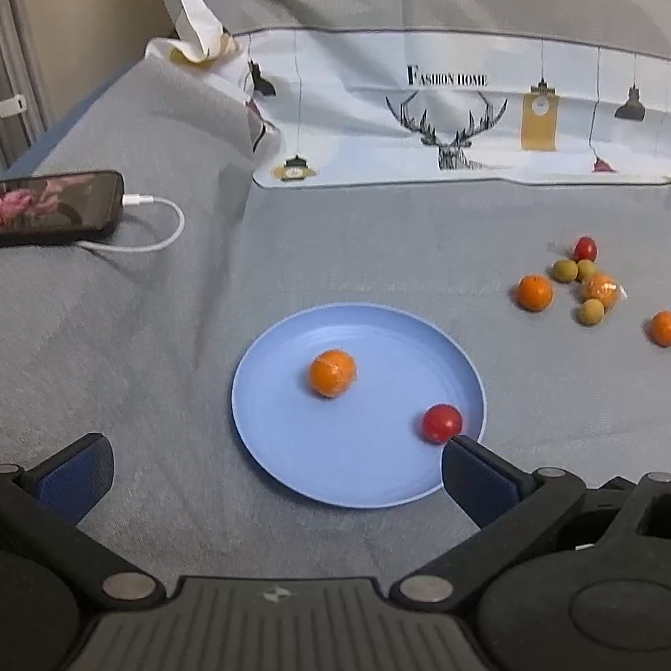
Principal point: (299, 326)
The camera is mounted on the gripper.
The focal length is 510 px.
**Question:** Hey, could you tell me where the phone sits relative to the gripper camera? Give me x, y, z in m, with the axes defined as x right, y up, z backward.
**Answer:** (-0.187, 0.075, -0.322)

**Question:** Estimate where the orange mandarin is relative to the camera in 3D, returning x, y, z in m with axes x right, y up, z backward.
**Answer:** (0.040, -0.045, -0.390)

